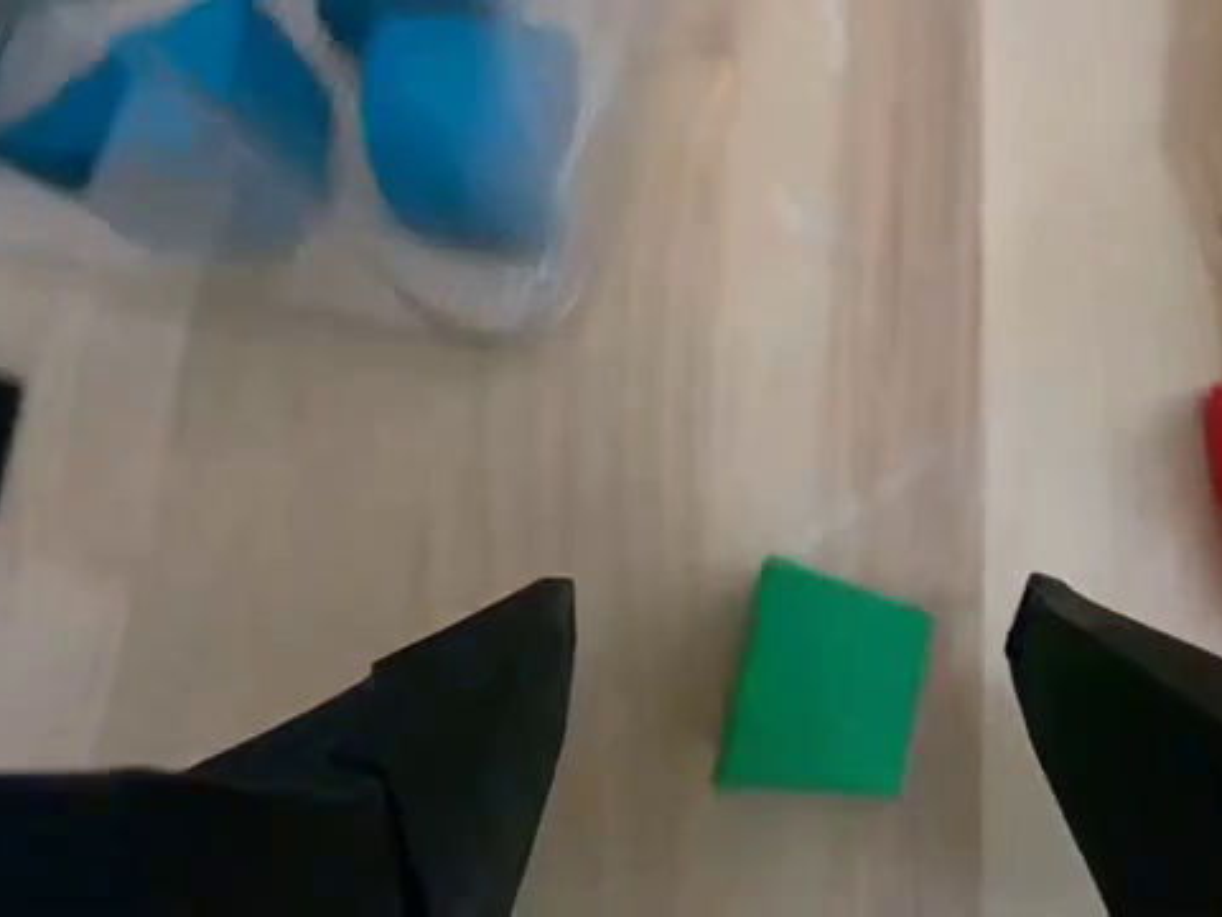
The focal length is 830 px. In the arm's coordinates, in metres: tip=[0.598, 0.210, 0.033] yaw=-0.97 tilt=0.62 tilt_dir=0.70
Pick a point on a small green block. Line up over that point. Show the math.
Small green block: at (823, 683)
Going straight down, the gripper lands at: (799, 610)
Offset right in the picture ~ 0.004 m
Offset up in the picture ~ -0.010 m
Picture right, in the arm's axes = (cos(yaw), sin(yaw)) = (cos(-0.97), sin(-0.97)) = (0.565, -0.825)
Picture up, in the arm's axes = (-sin(yaw), cos(yaw)) = (0.825, 0.565)
Move = offset right * picture right + offset up * picture up = 0.004 * (0.565, -0.825) + (-0.010) * (0.825, 0.565) = (-0.006, -0.009) m
Target = tip + move = (0.598, 0.210) + (-0.006, -0.009) = (0.592, 0.201) m
Length of the move = sqrt((-0.006)**2 + (-0.009)**2) = 0.011 m
Lined up to begin with (within 0.02 m)? 0.011 < 0.02, so yes
